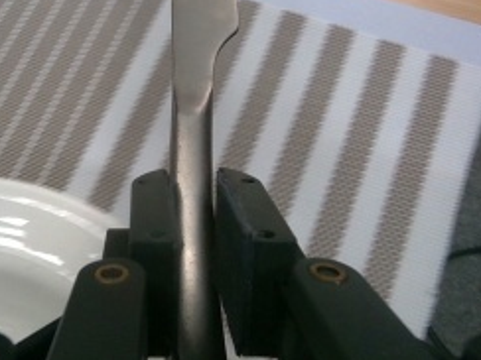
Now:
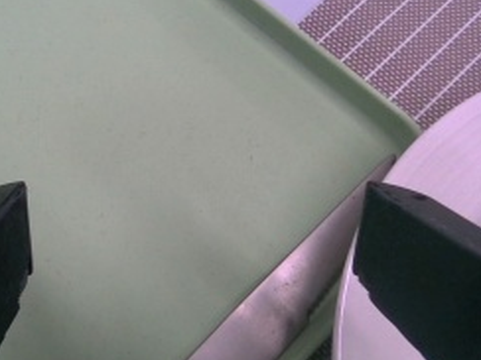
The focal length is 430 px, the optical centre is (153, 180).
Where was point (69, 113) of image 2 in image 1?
out of view
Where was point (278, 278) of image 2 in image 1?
out of view
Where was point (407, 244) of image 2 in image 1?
on the gripper
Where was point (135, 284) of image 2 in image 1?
out of view
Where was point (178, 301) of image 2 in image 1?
out of view
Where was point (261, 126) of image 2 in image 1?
out of view
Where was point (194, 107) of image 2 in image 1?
out of view
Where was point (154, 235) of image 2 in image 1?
out of view
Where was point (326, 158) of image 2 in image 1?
out of view
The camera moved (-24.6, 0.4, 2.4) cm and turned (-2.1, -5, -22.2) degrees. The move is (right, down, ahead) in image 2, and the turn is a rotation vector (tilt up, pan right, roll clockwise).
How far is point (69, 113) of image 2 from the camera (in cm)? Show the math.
Same point in image 1: out of view, so can't triangulate
Estimated depth ≈ 18.0 cm
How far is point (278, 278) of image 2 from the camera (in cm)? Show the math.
Same point in image 1: out of view, so can't triangulate
Estimated depth ≈ 15.5 cm
